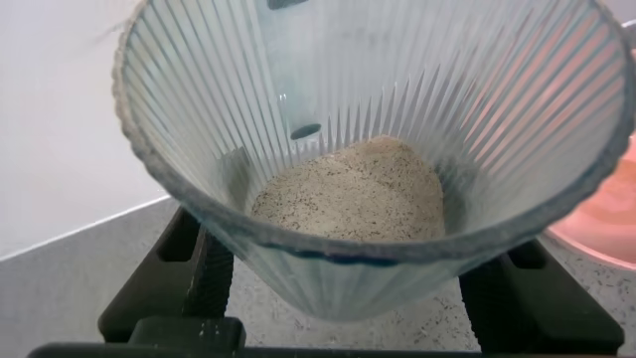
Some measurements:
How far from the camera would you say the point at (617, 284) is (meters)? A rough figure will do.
0.22 meters
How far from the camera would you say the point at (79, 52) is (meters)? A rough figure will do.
0.30 meters
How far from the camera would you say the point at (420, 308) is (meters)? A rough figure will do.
0.27 meters
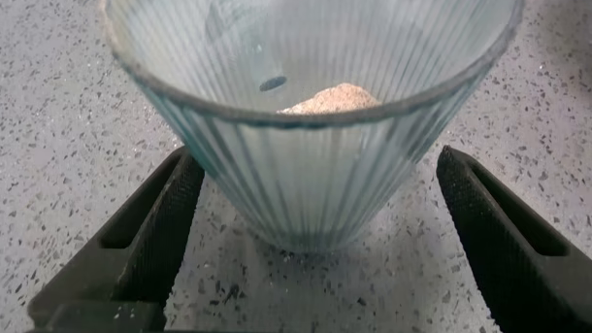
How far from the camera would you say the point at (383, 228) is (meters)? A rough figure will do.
0.15 meters
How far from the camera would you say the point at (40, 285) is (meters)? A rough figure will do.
0.14 meters
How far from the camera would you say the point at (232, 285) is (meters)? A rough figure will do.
0.14 meters
